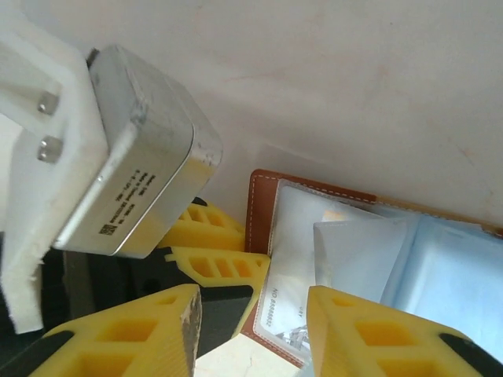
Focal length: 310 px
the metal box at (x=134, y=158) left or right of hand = Left.
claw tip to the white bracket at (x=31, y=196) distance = 2.5 inches.
